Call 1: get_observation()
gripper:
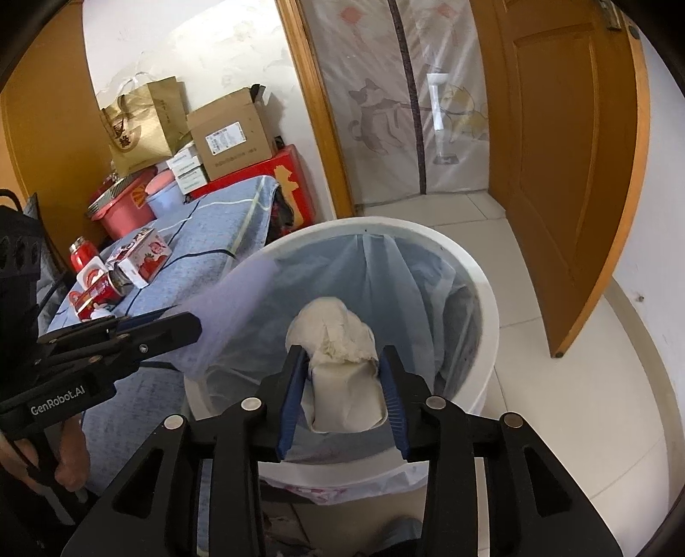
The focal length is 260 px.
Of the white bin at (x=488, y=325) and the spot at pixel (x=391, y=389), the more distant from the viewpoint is the white bin at (x=488, y=325).
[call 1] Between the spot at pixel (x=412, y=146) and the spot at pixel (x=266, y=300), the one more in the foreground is the spot at pixel (x=266, y=300).
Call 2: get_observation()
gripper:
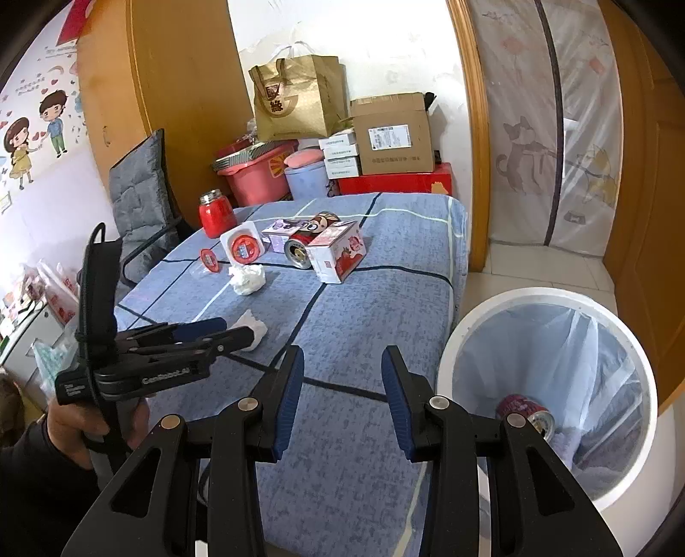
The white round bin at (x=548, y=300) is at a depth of 22.5 centimeters.
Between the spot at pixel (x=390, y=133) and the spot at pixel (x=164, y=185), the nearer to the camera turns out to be the spot at pixel (x=164, y=185).
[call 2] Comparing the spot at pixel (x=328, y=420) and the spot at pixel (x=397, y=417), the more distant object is the spot at pixel (x=328, y=420).
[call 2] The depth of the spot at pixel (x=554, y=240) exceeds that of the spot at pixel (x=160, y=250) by 40.4 centimeters.
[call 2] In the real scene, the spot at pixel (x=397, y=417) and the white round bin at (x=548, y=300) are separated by 25.4 centimeters, point to point.
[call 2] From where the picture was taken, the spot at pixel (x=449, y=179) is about 74.7 centimeters away.
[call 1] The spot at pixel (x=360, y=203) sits 137.3 centimeters from the camera.
